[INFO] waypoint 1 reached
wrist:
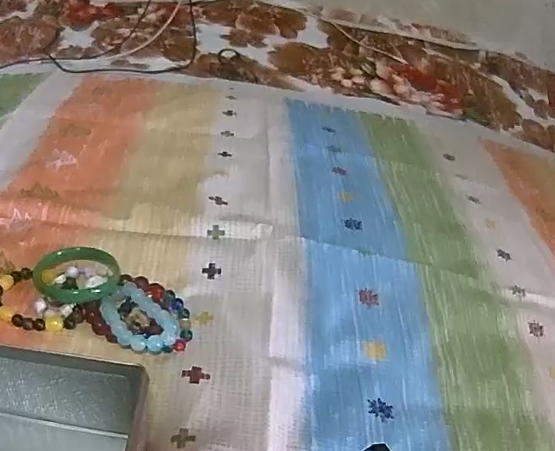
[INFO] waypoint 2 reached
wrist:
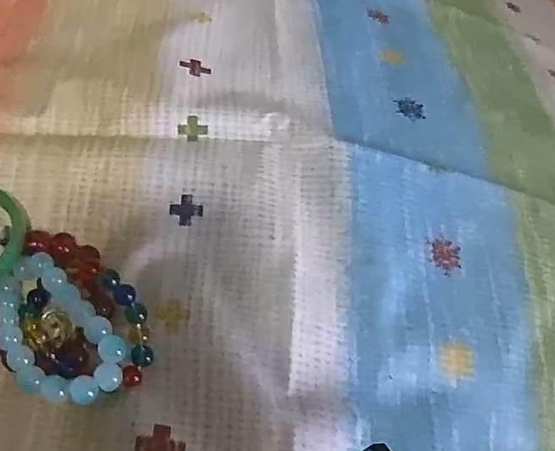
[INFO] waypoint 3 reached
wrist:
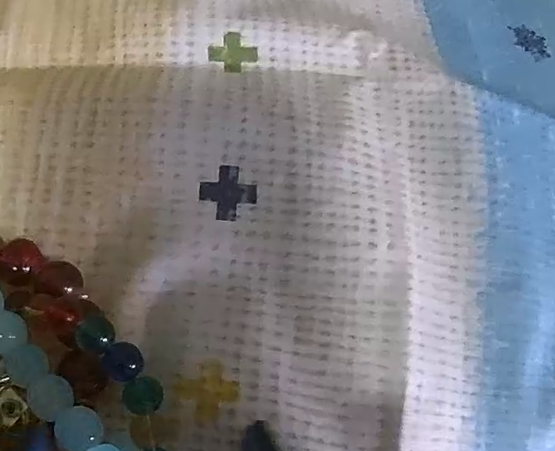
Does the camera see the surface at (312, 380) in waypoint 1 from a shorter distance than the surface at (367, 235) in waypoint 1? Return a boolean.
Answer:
True
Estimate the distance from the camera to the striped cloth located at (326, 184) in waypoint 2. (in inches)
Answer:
10.9 inches.
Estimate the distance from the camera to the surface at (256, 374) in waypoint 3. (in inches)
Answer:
5.1 inches.
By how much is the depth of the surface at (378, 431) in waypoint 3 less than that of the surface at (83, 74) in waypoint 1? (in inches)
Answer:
25.6 inches.
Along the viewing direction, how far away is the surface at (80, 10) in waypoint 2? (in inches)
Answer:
13.3 inches.
